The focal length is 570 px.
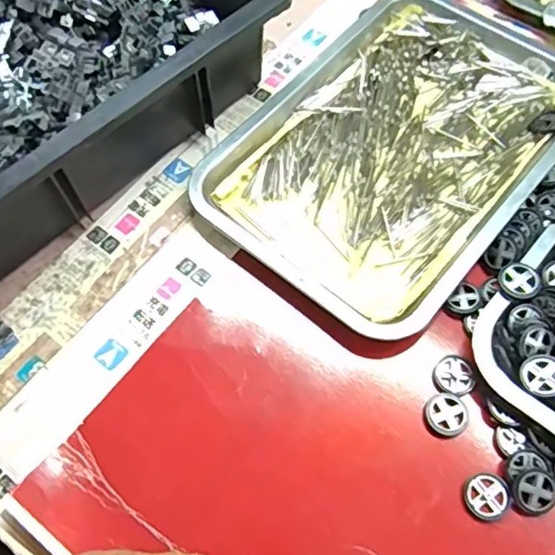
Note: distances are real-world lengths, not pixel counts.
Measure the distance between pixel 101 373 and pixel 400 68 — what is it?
36.1 cm

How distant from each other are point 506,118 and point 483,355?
221 mm

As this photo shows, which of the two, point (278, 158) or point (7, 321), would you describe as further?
point (278, 158)

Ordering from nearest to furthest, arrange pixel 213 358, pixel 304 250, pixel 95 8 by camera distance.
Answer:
1. pixel 213 358
2. pixel 304 250
3. pixel 95 8

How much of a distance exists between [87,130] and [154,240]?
10.0cm

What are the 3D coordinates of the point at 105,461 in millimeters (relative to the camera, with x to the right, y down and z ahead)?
(-111, 119, 364)

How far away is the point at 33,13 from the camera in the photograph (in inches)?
19.22

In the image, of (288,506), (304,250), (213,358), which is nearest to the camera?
(288,506)

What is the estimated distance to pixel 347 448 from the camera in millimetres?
366

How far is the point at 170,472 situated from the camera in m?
0.361

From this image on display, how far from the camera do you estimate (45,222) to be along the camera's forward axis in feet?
1.417

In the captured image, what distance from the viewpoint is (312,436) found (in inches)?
14.55

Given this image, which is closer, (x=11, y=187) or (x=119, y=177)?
(x=11, y=187)

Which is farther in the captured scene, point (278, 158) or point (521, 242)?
point (278, 158)

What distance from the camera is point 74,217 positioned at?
451mm

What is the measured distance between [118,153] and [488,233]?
0.292 metres

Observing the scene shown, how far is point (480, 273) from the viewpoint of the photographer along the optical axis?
1.376 feet

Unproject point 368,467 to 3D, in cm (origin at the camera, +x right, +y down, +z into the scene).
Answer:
(5.8, 12.1, 36.1)

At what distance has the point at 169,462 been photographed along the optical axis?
1.191ft

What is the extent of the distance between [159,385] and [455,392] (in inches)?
7.81

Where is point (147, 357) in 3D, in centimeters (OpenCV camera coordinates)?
(-9.0, 5.6, 39.6)

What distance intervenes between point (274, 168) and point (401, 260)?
127mm

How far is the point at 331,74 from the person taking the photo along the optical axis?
0.513 meters
